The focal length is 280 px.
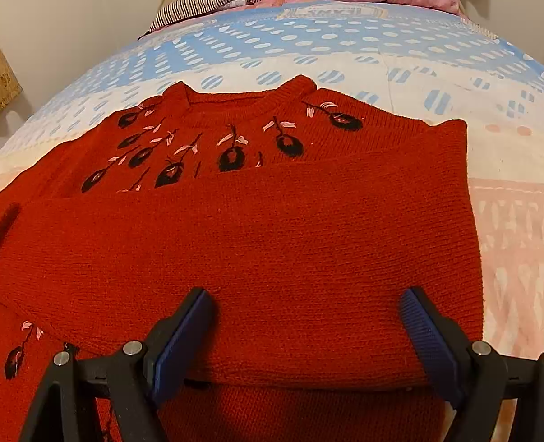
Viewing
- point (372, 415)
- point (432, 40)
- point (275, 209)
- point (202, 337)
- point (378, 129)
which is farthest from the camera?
point (432, 40)

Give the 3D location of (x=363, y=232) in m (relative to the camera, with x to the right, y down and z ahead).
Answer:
(0.043, 0.006, 0.126)

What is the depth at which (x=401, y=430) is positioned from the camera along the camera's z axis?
0.236 feet

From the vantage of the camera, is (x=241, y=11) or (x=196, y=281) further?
(x=241, y=11)

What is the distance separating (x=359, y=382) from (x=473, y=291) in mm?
61

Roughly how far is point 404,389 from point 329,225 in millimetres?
83

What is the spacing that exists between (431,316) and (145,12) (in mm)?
2284

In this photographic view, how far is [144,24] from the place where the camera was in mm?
1513

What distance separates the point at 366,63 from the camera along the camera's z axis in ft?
0.885

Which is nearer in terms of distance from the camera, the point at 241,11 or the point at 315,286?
the point at 315,286

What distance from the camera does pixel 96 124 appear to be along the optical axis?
32.5cm

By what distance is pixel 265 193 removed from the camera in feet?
0.515

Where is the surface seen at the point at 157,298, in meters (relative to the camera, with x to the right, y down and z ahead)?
(-0.057, 0.038, 0.124)

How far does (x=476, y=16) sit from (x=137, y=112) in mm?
1783

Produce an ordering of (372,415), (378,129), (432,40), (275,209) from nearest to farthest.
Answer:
(372,415) < (275,209) < (378,129) < (432,40)

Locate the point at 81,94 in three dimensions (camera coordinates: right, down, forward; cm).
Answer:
(-49.5, -31.2, 52.7)

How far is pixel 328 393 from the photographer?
0.287 feet

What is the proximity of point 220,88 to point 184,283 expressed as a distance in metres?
0.250

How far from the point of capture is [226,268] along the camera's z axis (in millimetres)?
128

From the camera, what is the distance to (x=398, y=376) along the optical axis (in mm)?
83

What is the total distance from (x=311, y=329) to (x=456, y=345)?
0.055 metres

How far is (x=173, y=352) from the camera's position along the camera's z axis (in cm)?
7.6
